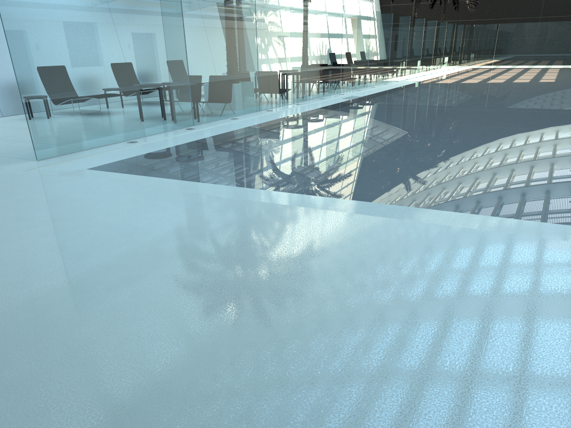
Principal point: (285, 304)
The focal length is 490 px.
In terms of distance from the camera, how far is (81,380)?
2.43 meters

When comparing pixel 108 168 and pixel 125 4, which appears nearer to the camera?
pixel 108 168

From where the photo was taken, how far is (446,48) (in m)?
30.4

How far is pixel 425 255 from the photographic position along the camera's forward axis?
149 inches

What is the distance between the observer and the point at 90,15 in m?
7.73

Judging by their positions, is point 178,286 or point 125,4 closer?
point 178,286

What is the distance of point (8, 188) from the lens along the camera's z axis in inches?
233

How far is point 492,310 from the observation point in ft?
9.77

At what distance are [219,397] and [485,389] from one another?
1257mm

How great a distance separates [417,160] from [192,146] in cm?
387

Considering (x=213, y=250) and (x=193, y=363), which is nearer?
(x=193, y=363)

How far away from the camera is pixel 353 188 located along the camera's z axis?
5801mm

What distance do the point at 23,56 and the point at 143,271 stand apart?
5343 millimetres

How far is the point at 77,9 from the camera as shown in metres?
7.50

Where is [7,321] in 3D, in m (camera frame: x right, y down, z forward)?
(-1.71, 0.10, 2.98)

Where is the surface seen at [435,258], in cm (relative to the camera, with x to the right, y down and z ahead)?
(115, -35, 372)

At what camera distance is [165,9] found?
911 centimetres

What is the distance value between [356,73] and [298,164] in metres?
13.0

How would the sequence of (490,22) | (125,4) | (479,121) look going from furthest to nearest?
(490,22) > (479,121) > (125,4)

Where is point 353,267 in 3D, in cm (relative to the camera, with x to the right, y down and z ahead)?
(50, -28, 361)

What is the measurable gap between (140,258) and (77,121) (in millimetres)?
5317

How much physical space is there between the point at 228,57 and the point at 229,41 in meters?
0.33

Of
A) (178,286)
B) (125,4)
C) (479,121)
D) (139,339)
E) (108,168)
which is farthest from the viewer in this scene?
(479,121)
